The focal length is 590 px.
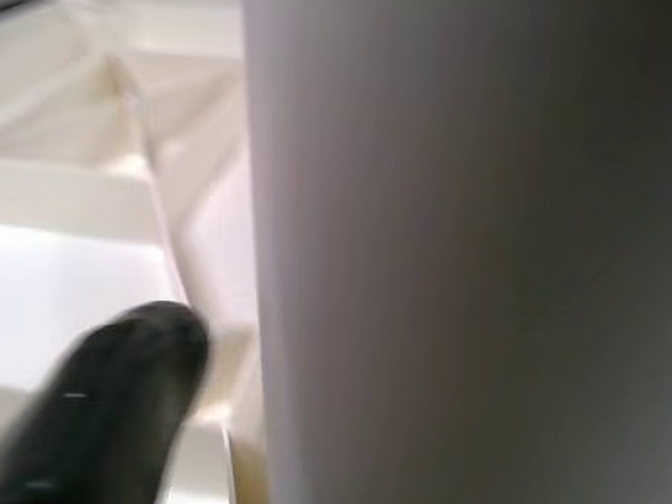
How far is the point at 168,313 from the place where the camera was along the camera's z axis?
0.291 feet

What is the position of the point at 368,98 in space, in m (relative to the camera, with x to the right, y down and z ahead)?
(0.003, -0.013, 0.050)

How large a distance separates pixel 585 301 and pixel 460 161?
19mm

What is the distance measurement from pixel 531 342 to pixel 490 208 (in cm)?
1.5

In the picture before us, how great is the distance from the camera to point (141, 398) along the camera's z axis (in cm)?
7.2

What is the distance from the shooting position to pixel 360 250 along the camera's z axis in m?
0.058

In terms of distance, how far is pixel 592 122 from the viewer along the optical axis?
47mm

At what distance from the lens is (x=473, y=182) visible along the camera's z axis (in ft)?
0.169

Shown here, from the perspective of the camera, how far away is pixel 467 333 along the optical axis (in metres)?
0.059

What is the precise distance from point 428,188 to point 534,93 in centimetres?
1.2

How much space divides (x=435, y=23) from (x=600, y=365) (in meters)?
0.038

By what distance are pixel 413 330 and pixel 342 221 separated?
0.044 ft

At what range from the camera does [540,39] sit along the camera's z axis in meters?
0.045

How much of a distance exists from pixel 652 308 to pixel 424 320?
0.071ft

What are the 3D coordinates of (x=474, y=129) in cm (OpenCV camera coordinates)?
(1.1, -1.0, 4.9)

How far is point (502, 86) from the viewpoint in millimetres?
47

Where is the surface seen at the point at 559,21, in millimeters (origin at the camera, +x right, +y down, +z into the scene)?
(16, -17, 44)

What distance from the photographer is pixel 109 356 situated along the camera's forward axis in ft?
0.240
